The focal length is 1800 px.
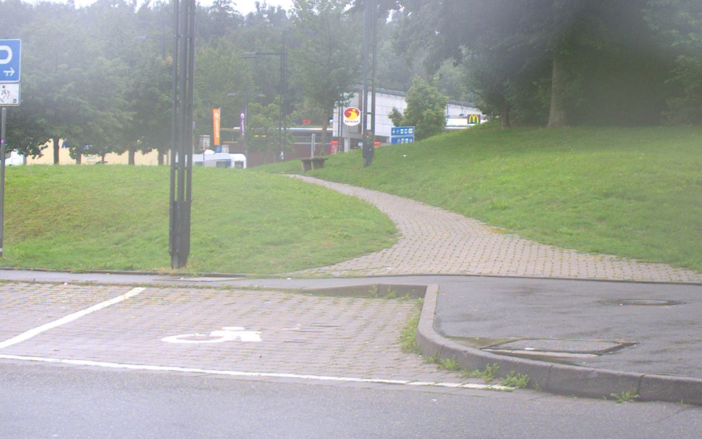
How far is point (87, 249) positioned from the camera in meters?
25.9

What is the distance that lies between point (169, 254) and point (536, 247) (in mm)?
5075

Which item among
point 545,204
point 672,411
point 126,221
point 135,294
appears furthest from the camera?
point 545,204

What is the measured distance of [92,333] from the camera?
1630 centimetres

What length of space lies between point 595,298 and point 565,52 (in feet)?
98.3

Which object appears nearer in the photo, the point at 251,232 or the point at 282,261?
the point at 282,261

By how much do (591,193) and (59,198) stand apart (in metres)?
8.79

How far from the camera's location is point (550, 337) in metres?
14.3

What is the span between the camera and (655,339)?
1374 cm

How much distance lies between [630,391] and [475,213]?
1979 cm

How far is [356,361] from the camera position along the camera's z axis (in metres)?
14.2

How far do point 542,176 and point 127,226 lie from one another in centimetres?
961

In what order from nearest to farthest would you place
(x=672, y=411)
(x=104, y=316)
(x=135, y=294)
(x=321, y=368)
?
(x=672, y=411)
(x=321, y=368)
(x=104, y=316)
(x=135, y=294)

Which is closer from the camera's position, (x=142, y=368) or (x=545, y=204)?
(x=142, y=368)

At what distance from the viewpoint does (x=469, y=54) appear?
4921 centimetres

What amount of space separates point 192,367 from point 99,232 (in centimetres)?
1371

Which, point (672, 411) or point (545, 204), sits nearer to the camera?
point (672, 411)

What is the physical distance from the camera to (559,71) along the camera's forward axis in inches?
2012

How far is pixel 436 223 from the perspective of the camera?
28.3m

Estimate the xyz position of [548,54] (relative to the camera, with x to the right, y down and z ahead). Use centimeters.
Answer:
(543, -450, 4924)

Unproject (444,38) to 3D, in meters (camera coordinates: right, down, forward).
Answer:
(2.89, -5.56, 55.47)

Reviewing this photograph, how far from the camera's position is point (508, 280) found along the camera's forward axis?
19.8 m

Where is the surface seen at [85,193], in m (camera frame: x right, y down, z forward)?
(-4.34, -0.43, 29.35)
